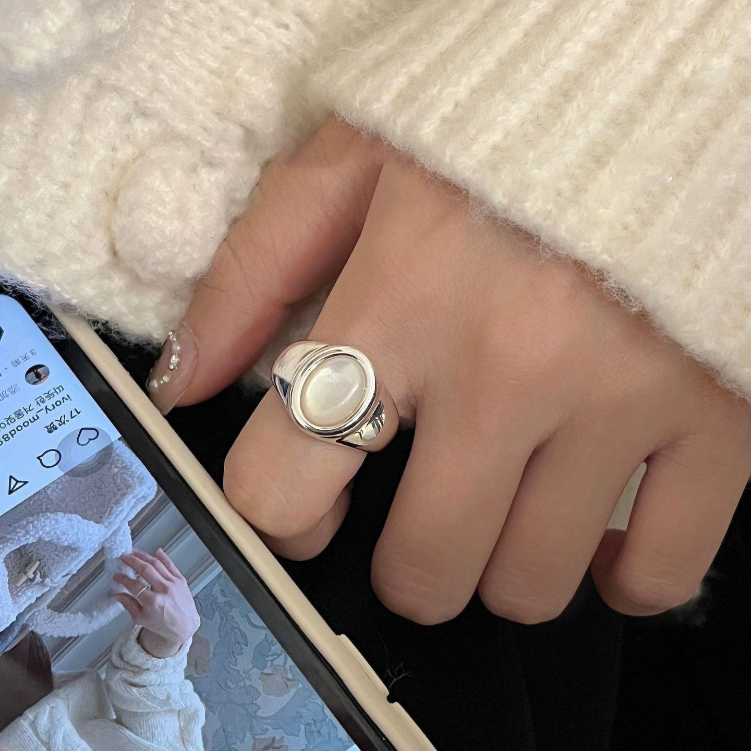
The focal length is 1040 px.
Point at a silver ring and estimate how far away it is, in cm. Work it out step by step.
Position in the image: (334, 395)
Opposite edges: (280, 354), (391, 437)
Apparent size = √((391 - 280)² + (437 - 354)²) = 139 px
Physical size ≈ 2.1 cm
Distance = focal length × physical size / apparent size = 1040 × 2.1 / 139 = 15.7 cm
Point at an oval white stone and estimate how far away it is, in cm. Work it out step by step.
Position in the image: (332, 391)
Opposite edges: (311, 423), (355, 360)
Apparent size = √((355 - 311)² + (423 - 360)²) = 77 px
Physical size ≈ 1.2 cm
Distance = focal length × physical size / apparent size = 1040 × 1.2 / 77 = 16.2 cm
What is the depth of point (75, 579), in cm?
16.7
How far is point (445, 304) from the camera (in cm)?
16.3
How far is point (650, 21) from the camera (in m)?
0.155
